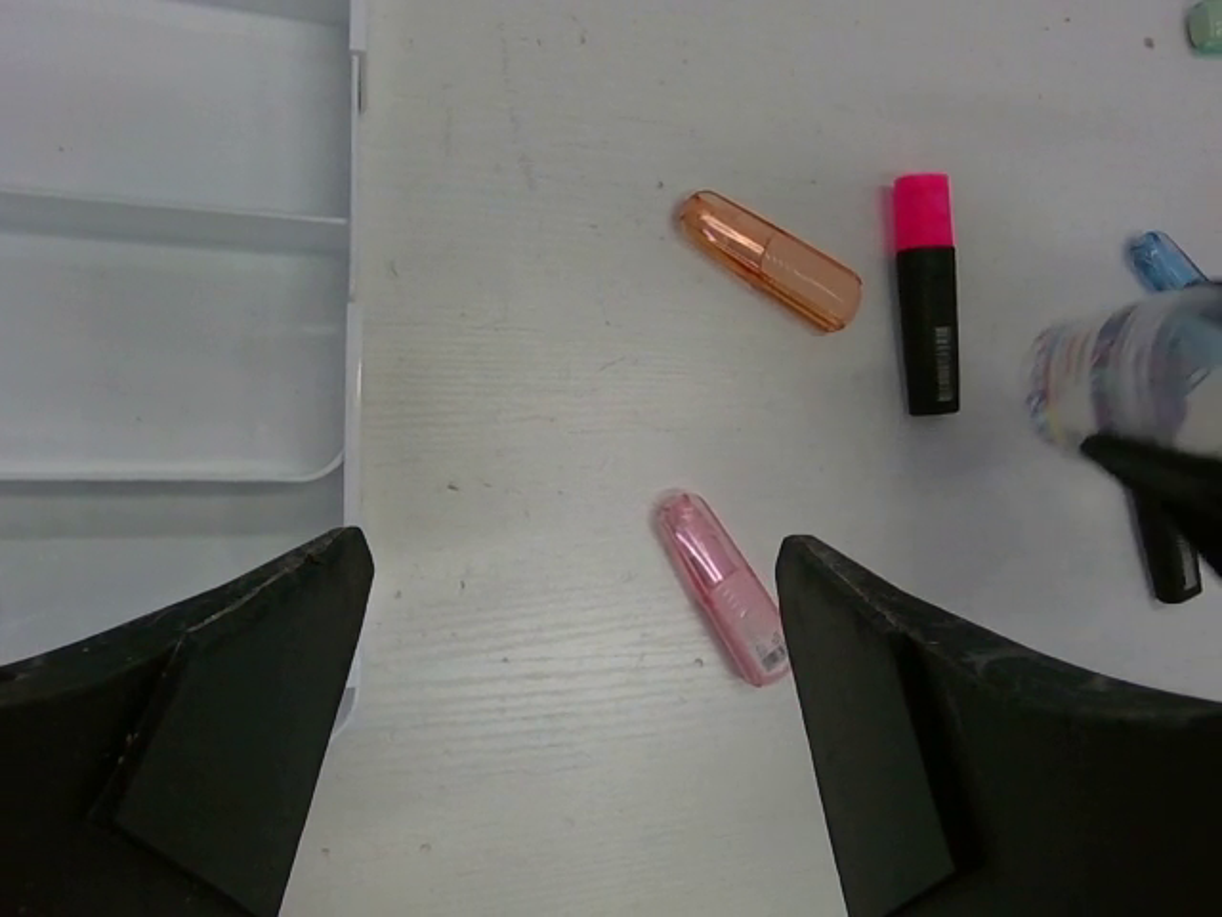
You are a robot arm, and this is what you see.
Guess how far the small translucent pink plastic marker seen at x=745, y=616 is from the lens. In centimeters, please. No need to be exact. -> roughly 30 centimeters
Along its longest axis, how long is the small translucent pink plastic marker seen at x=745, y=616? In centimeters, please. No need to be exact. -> roughly 9 centimeters
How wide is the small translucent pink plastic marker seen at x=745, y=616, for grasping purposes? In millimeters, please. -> roughly 24 millimeters
